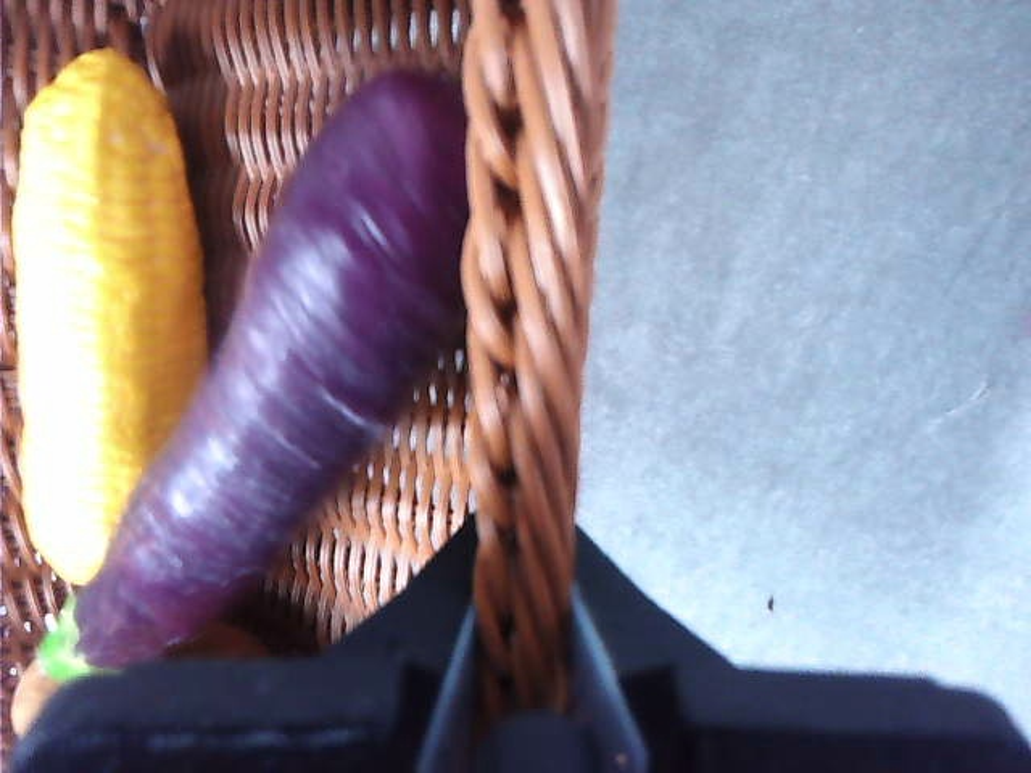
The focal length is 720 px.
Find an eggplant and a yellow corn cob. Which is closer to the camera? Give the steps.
Eggplant: at (348, 310), depth ~ 12.7 cm
Yellow corn cob: at (113, 350), depth ~ 17.4 cm
Depths: 12.7 < 17.4
Closer: eggplant
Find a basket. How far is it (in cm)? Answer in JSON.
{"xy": [252, 73], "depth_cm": 18.1}
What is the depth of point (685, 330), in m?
0.281
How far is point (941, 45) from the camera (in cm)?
23.6
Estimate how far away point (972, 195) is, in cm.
23.8
